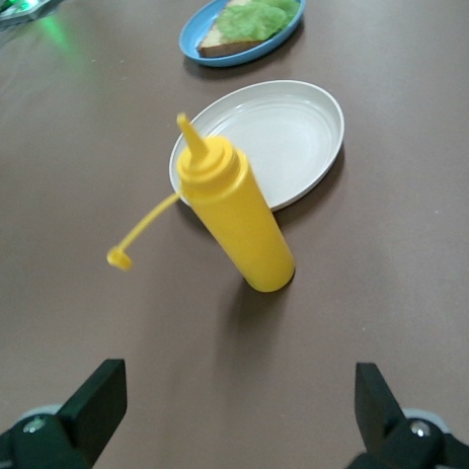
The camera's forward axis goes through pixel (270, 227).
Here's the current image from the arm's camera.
Query: Give the bread's coordinates in the camera frame, in millimeters, with axes x right, y down, z forward.
Result: (-82, -266, 572)
Query: I need the 3D location of the yellow squeeze bottle in the camera's coordinate frame (x right, y down, z forward). What is it in millimeters?
Result: (-29, -21, 232)
